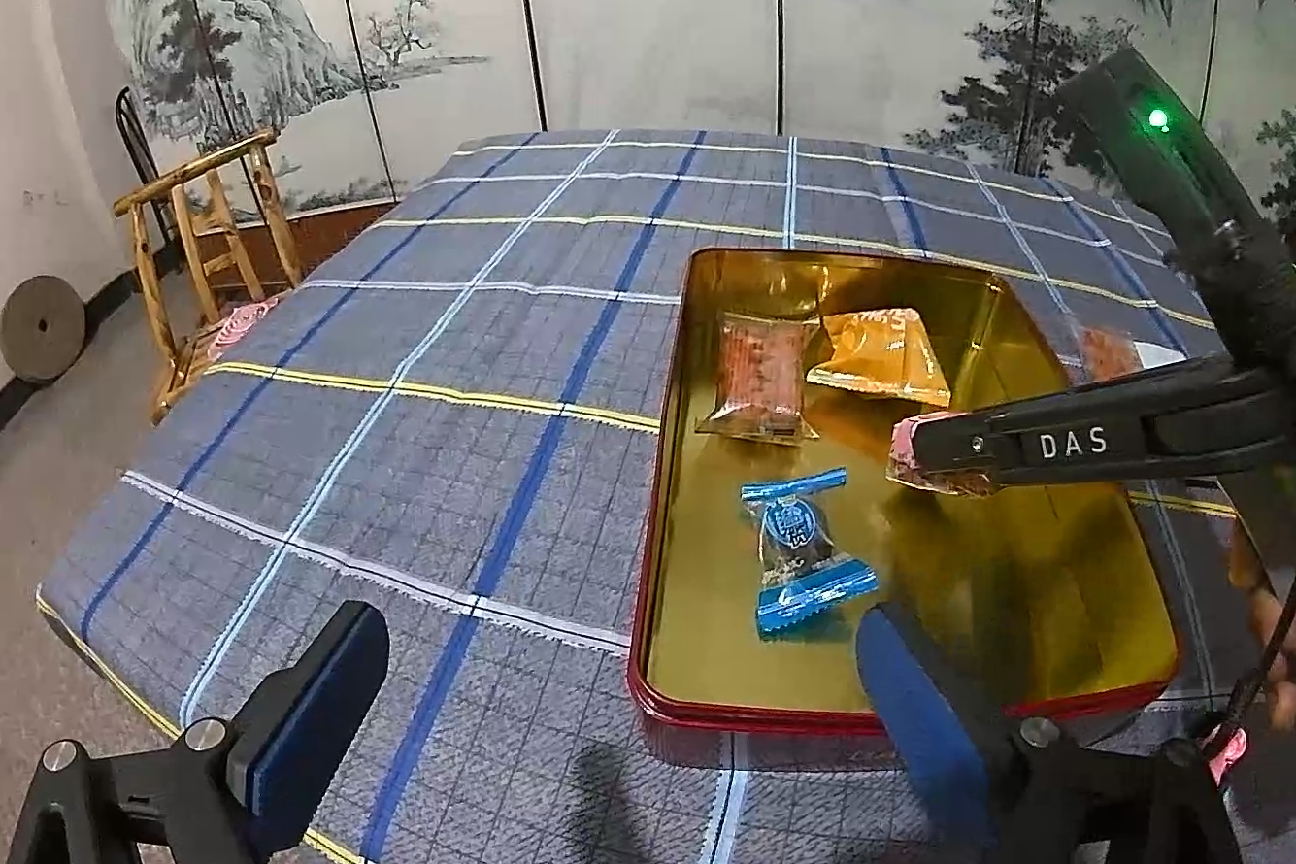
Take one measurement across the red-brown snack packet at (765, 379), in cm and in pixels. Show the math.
Real span ~ 4.0 cm
Edge pixels: (716, 373), (803, 384)
Span in the image = sqrt((803 - 716)**2 + (384 - 373)**2) = 88 px
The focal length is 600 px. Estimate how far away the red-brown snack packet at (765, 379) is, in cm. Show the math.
Distance from the camera = focal length * real span / span in the image = 600 * 4.0 / 88 = 27.3 cm
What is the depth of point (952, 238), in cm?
40.6
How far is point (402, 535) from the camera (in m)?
0.24
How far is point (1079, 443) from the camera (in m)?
0.10
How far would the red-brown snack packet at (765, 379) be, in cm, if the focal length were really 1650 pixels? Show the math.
Distance from the camera = focal length * real span / span in the image = 1650 * 4.0 / 88 = 75.0 cm
